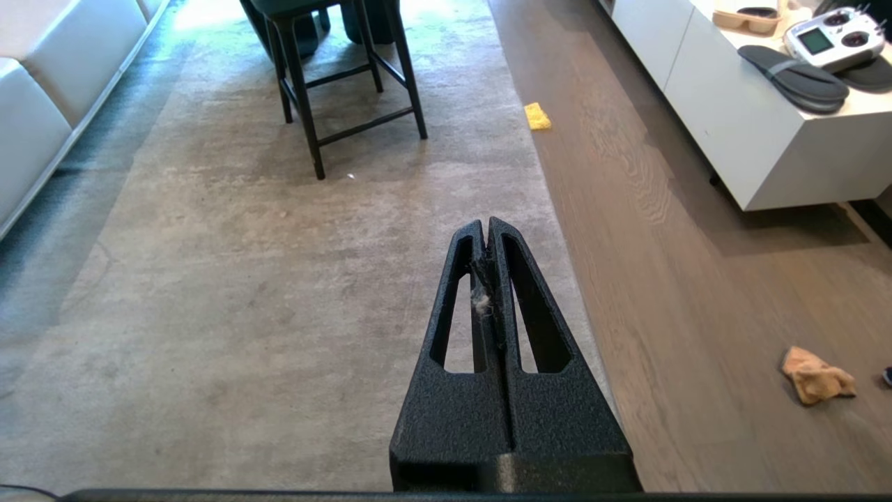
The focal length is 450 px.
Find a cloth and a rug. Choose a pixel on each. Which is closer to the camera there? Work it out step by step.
Cloth: pixel (815, 374), depth ≈ 96.2 cm
Rug: pixel (244, 278), depth ≈ 127.2 cm
Depths: 96.2 < 127.2
Closer: cloth
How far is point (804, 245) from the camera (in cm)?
127.1
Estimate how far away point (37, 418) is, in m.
1.05
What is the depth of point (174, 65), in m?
2.02
